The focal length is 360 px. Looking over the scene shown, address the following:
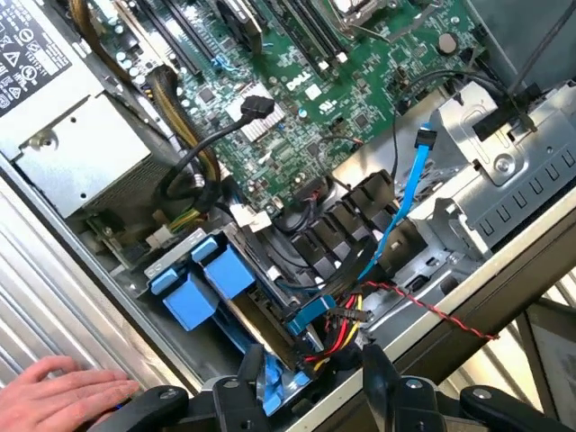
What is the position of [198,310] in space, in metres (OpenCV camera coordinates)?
(-0.055, 0.056, 0.221)

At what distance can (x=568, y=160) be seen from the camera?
303mm

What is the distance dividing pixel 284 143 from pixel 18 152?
0.223 metres

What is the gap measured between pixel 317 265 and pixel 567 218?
0.573ft

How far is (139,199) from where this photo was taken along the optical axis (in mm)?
280

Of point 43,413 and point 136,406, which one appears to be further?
point 43,413

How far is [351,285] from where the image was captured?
0.201m

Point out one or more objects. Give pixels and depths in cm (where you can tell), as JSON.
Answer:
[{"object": "disk", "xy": [261, 326], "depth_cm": 23.1}, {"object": "blue cable", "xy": [409, 180]}, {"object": "silver metal cage", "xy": [504, 171], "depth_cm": 29.8}]

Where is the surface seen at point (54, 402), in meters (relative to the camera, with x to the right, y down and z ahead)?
(-0.206, 0.162, 0.310)

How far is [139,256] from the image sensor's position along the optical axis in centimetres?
23.5

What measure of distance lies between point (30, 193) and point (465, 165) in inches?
12.33

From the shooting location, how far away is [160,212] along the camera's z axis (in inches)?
13.60

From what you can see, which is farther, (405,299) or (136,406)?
(405,299)

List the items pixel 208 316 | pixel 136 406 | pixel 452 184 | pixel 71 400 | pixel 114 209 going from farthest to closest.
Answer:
pixel 71 400 > pixel 452 184 > pixel 114 209 > pixel 208 316 > pixel 136 406

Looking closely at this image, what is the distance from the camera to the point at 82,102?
0.654 feet

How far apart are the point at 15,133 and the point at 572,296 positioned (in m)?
0.574

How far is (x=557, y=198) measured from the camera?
311 millimetres

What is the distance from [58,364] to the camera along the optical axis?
1.134 ft
